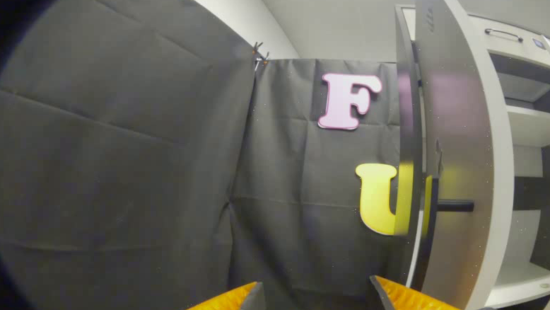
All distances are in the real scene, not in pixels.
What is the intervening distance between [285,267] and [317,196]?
381 mm

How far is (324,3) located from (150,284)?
109.03 inches

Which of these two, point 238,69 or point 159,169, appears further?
point 238,69

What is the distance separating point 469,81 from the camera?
13.2cm

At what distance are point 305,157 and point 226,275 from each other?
702mm

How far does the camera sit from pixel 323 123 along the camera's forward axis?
1019 mm

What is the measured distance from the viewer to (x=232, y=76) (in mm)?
1041

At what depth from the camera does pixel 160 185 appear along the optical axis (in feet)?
2.29

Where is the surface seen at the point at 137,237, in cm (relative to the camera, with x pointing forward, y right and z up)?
(58.6, -45.6, -28.6)

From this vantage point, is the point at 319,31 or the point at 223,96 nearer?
the point at 223,96

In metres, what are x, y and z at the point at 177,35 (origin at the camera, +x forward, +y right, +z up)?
(0.734, -0.415, 0.544)

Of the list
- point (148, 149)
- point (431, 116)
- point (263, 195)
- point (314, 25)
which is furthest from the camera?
point (314, 25)

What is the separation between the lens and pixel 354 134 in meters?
0.95

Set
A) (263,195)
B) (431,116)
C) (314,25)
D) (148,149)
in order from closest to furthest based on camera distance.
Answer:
(431,116), (148,149), (263,195), (314,25)

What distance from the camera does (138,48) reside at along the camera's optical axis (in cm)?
59.8

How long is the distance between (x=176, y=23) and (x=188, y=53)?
0.574ft

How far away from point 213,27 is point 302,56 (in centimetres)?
231.3

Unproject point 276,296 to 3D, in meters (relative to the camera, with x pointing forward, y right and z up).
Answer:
(0.826, -0.021, -0.709)

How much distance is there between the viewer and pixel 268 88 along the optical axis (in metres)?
1.15

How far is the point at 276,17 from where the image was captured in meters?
2.20

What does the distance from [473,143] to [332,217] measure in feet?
2.57

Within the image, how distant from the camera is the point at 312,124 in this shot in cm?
102.4

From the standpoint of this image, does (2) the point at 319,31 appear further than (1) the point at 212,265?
Yes
